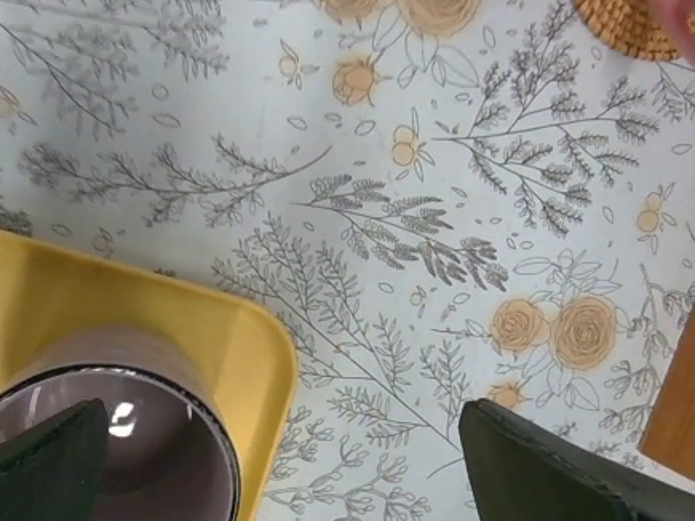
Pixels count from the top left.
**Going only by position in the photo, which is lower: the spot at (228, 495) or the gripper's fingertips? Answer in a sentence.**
The spot at (228, 495) is lower in the photo.

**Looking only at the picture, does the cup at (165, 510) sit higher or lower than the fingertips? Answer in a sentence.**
In the picture, the cup at (165, 510) appears lower than the fingertips.

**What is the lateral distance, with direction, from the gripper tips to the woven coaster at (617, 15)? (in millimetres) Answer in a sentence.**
The left/right displacement of the woven coaster at (617, 15) relative to the tool tip is 152 millimetres to the right.

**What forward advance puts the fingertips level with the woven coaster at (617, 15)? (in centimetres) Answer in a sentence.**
For the fingertips to be even with the woven coaster at (617, 15), the arm must advance 21.6 centimetres.

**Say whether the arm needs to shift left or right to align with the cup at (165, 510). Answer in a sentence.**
With the gripper as reference, the cup at (165, 510) sits to the left.

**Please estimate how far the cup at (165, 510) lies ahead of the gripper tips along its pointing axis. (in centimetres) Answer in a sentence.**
The along-axis distance from the fingertips to the cup at (165, 510) works out to 2.3 centimetres.

